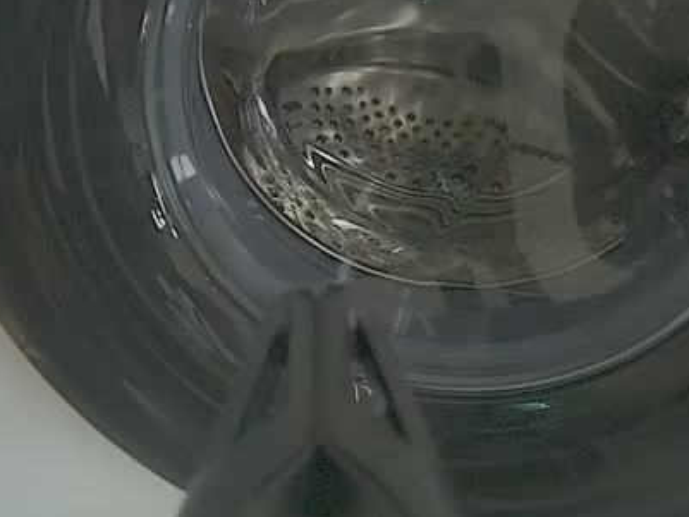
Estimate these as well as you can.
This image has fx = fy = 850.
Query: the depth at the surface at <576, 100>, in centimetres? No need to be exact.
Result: 38 centimetres, roughly.
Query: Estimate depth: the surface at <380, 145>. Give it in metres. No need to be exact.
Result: About 0.41 metres from the camera.
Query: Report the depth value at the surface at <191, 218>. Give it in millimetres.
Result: Its depth is about 413 millimetres.
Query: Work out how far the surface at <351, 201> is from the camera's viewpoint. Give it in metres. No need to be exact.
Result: Roughly 0.42 metres.
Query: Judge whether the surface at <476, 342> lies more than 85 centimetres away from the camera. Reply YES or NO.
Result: NO
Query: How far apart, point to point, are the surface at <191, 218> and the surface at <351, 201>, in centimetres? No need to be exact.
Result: About 8 centimetres apart.
